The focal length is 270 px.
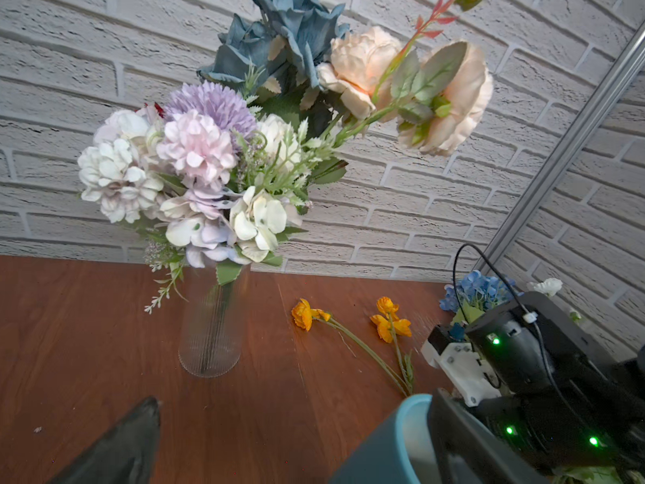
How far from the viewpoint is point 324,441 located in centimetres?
33.8

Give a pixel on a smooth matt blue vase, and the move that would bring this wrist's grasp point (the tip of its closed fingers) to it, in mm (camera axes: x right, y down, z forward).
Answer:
(388,445), offset (44, 49, 54)

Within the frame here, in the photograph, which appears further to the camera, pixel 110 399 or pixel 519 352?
pixel 110 399

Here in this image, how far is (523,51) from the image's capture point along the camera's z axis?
54.5 cm

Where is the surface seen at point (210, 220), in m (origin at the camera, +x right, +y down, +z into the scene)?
(-0.076, -0.013, 0.174)

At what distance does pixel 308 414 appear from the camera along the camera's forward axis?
35.7cm

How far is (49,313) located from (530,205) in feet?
3.287

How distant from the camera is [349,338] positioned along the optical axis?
49.8cm

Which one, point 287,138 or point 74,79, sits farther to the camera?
point 74,79

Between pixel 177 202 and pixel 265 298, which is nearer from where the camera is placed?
pixel 177 202

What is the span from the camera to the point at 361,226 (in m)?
0.629

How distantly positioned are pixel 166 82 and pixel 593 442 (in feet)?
1.940

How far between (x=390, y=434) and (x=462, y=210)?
2.145ft

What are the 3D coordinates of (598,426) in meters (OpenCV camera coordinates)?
(0.220, 0.139, 0.238)

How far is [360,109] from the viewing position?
8.65 inches

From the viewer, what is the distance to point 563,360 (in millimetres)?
253

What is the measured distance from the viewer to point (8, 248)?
1.315 feet

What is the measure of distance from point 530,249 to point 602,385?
1.992 ft
